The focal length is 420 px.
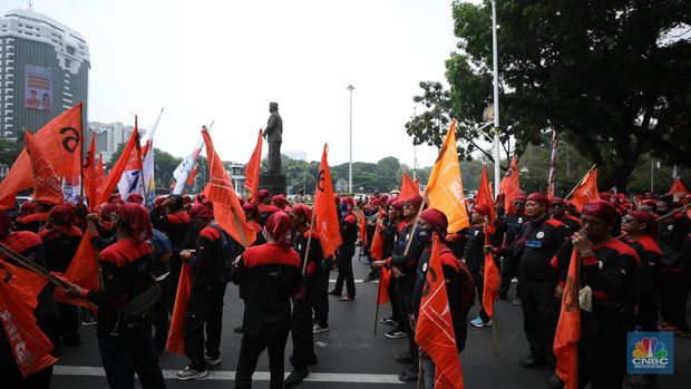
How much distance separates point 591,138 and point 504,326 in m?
16.1

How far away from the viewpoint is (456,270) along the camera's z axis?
350 cm

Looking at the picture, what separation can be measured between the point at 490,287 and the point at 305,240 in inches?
100

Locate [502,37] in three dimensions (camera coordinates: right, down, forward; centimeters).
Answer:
(658, -661, 1786)

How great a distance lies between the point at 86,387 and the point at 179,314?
1114 millimetres

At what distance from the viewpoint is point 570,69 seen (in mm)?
16281

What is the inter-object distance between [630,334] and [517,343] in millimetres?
2729

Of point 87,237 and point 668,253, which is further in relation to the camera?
point 668,253

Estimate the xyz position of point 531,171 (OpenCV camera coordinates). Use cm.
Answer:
(1784, -225, 4084)

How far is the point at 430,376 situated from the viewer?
361 centimetres

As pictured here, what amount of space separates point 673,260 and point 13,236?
7.92 meters

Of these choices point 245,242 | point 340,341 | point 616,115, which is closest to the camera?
point 245,242

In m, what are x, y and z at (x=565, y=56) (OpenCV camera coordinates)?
(8.41, -5.28, 16.23)

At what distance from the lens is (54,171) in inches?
215

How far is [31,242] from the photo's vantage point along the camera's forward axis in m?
3.58

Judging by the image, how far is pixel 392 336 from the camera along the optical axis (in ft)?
19.7

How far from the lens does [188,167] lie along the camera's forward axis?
27.8ft

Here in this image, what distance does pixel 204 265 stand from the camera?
15.2ft

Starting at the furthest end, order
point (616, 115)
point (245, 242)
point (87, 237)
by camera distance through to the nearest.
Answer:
point (616, 115), point (245, 242), point (87, 237)

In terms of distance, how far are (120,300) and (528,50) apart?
1794 centimetres

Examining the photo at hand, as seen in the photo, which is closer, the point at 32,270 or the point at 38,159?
the point at 32,270

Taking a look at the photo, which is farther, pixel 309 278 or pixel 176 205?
pixel 176 205

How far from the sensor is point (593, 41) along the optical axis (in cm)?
1612
